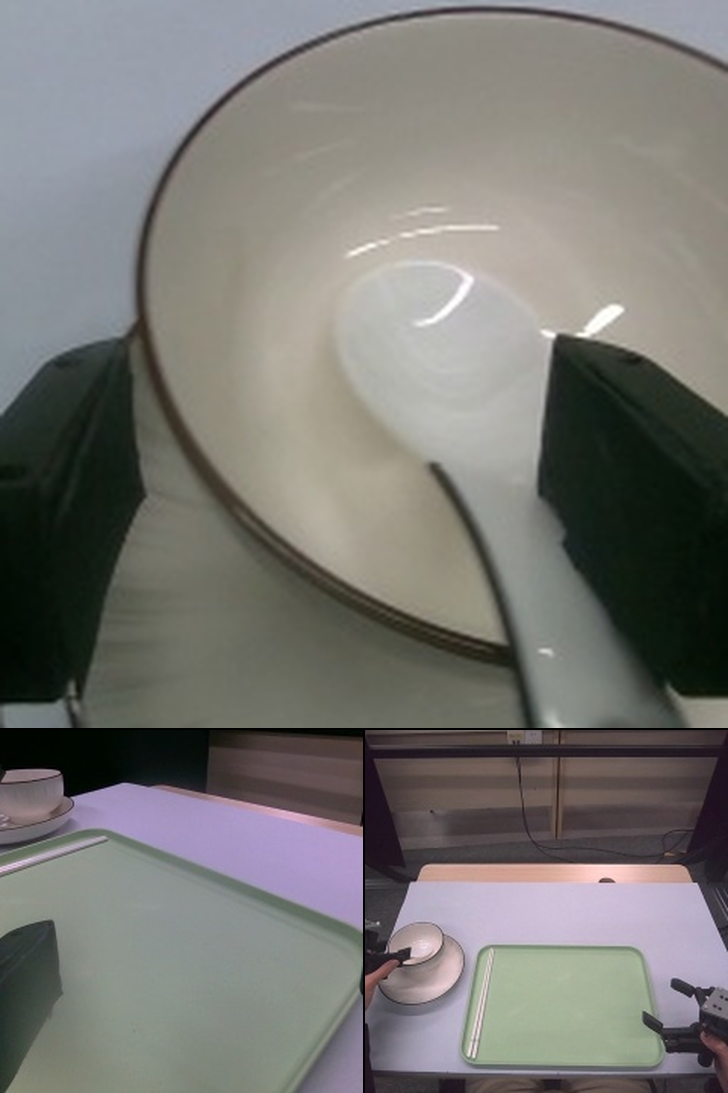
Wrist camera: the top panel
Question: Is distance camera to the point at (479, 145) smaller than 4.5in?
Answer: Nope

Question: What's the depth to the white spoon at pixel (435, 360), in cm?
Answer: 17.4cm from the camera.

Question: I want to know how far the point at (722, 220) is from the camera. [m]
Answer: Estimated at 0.150m.

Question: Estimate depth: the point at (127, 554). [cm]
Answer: Around 14.6cm.

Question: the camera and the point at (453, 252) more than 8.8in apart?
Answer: Nope

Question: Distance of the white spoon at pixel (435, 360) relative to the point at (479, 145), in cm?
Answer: Roughly 4.6cm.

